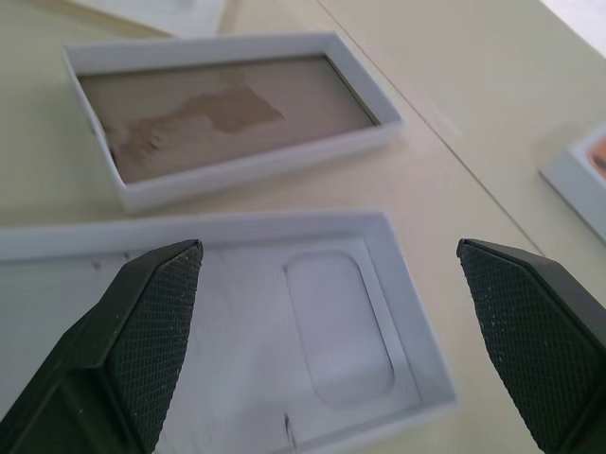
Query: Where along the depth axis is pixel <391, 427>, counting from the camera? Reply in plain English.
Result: The z-distance from the camera to pixel <391, 427> is 6 inches.
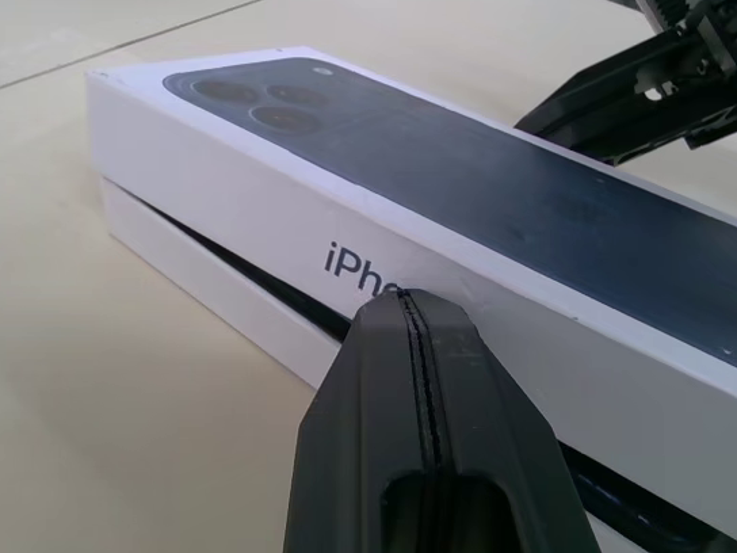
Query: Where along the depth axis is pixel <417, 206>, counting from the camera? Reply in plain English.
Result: The z-distance from the camera to pixel <417, 206> is 4 inches.
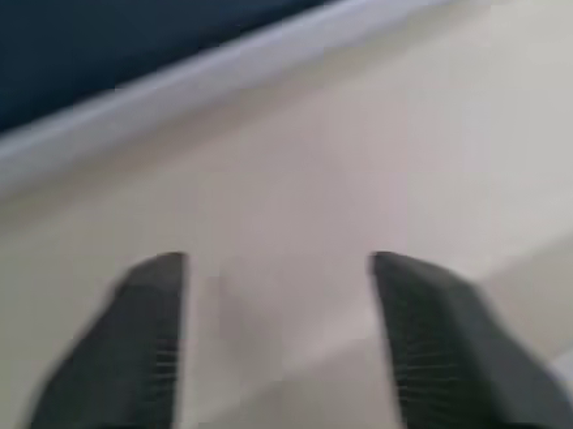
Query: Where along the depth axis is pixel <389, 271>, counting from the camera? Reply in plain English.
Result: The z-distance from the camera to pixel <389, 271> is 4 inches.
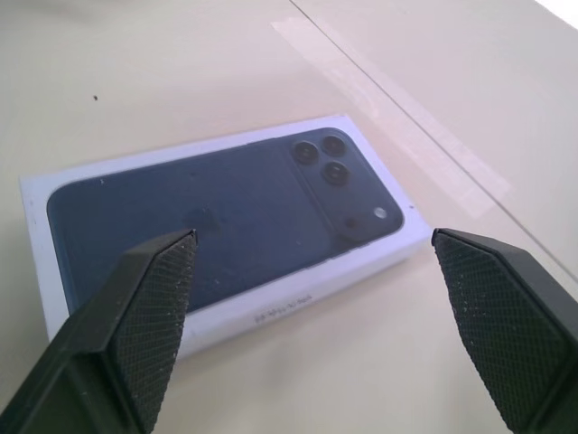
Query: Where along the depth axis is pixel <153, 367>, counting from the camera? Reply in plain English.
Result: The z-distance from the camera to pixel <153, 367> is 3 inches.
